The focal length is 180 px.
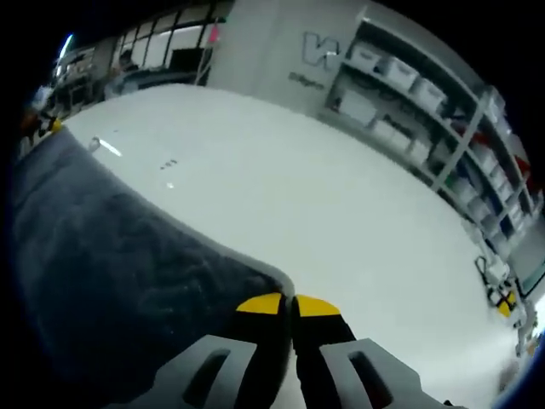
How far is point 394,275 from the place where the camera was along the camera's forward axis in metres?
0.166

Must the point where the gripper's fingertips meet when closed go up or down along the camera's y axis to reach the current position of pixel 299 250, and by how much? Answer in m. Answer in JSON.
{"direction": "up", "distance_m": 0.023}

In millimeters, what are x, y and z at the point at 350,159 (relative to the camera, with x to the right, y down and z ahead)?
(152, -123, 384)

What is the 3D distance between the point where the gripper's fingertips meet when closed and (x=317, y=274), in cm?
2.1

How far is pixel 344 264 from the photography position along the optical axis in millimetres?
158

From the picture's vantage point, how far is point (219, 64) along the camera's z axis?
173.1 centimetres

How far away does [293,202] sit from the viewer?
19.9cm

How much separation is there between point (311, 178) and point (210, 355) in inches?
9.38

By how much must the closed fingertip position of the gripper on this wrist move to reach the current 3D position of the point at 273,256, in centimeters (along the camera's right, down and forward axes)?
(-2.0, -2.1, 1.3)

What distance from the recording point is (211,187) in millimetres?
174

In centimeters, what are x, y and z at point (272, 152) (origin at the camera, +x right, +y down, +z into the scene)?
(-2.0, -9.5, 27.5)

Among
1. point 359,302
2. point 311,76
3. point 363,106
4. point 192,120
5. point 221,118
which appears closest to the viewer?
point 359,302

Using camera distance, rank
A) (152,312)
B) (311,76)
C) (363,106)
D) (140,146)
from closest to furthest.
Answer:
1. (152,312)
2. (140,146)
3. (363,106)
4. (311,76)

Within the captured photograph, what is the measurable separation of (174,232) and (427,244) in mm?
358

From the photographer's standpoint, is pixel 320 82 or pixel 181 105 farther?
pixel 320 82

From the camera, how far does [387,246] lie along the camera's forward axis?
0.652ft

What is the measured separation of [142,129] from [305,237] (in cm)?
32.9

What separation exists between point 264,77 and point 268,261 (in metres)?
2.496

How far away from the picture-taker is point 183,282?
0.097 meters

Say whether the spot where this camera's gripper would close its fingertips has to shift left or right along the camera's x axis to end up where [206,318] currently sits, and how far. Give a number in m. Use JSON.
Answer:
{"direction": "left", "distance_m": 0.057}

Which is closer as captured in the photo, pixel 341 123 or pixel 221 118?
pixel 221 118

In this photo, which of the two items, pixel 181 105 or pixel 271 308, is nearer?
pixel 271 308

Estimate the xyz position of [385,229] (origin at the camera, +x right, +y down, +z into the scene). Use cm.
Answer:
(14.1, 2.3, 22.4)

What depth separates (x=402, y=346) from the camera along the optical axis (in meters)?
0.103

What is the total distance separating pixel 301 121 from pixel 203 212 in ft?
1.597

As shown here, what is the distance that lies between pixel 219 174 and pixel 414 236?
30.6 centimetres

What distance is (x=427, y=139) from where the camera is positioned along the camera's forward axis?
1667mm
